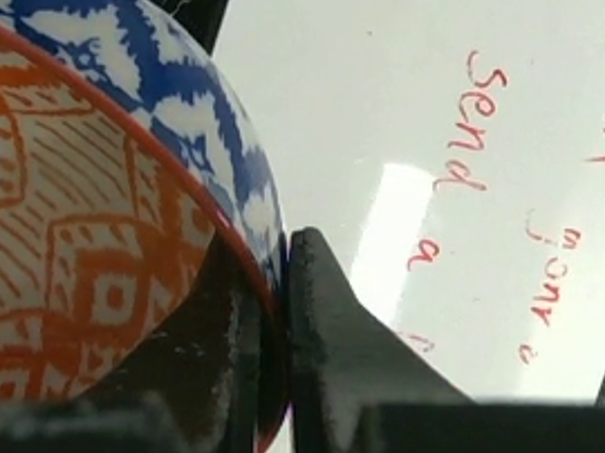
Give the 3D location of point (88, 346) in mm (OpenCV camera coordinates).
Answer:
(-39, 21, 162)

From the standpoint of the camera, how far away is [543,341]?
1.676 ft

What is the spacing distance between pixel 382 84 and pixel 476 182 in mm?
79

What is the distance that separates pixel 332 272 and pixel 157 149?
3.4cm

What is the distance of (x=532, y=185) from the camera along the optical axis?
1.574 ft

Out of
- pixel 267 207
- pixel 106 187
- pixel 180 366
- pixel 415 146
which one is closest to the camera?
pixel 180 366

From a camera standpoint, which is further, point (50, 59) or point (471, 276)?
point (471, 276)

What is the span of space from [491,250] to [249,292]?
1.266 feet

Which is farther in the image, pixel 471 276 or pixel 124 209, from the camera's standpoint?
pixel 471 276

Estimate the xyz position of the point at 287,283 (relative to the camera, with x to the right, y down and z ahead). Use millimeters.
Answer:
(-2, 7, 117)

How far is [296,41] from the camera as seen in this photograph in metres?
0.409

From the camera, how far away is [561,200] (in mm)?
490

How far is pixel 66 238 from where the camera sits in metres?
0.157

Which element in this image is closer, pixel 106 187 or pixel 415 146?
pixel 106 187

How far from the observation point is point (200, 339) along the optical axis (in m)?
0.096

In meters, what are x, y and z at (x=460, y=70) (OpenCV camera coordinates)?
(0.081, -0.080, 0.445)

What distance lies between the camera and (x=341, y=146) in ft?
1.417

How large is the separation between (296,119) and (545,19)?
14.8cm

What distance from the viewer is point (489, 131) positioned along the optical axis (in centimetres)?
46.1

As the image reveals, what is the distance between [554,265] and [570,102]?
9.3 centimetres

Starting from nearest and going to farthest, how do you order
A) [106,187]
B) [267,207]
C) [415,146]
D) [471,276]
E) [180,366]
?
[180,366] < [267,207] < [106,187] < [415,146] < [471,276]

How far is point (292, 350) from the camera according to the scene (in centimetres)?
9.5

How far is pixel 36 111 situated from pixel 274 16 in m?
0.272
